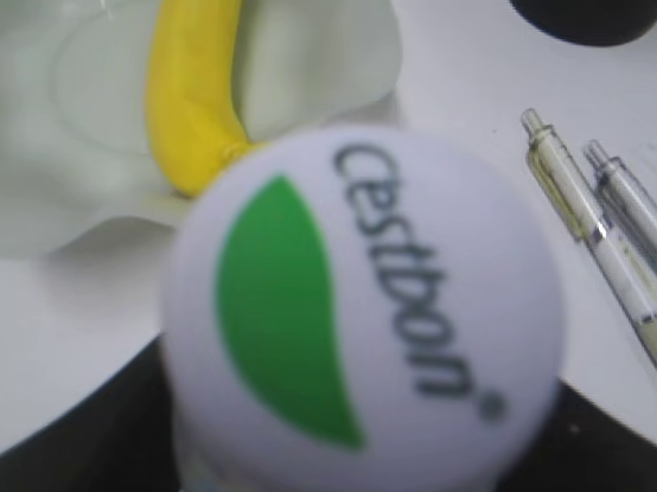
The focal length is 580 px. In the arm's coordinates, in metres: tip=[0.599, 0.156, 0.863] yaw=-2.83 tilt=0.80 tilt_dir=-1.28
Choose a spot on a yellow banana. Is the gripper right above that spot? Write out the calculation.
Yellow banana: pixel (197, 135)
Going straight down, the gripper lands at: (323, 423)
Gap right in the image ≈ -0.045 m
Gap up in the image ≈ 0.089 m
Image right, in the arm's axes = (cos(yaw), sin(yaw)) = (cos(-2.83), sin(-2.83)) = (-0.952, -0.307)
Image up, in the arm's axes = (-sin(yaw), cos(yaw)) = (0.307, -0.952)
Move = gap right × image right + gap up × image up = -0.045 × (-0.952, -0.307) + 0.089 × (0.307, -0.952) = (0.070, -0.071) m
Goal = tip + move = (0.599, 0.156) + (0.070, -0.071) = (0.669, 0.085) m
Length of the move = √(0.070² + (-0.071)²) = 0.100 m
Lined up (within 0.02 m)? 0.100 ≥ 0.02, so no
